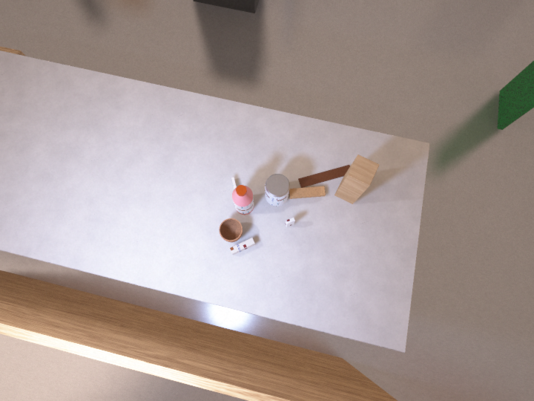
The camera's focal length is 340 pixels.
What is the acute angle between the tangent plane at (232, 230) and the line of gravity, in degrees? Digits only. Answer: 89
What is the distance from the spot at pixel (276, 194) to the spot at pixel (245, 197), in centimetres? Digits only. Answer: 9.4
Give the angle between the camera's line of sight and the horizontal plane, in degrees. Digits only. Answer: 74
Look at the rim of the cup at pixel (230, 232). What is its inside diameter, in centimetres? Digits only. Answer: 6.4
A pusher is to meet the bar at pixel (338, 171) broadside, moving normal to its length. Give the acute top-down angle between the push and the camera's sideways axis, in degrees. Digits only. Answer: 73
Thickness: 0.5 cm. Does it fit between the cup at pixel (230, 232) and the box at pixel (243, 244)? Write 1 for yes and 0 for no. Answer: 1
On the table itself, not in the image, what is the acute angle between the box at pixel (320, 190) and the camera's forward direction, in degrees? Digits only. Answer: 84
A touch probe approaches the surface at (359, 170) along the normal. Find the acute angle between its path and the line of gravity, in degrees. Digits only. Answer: 0
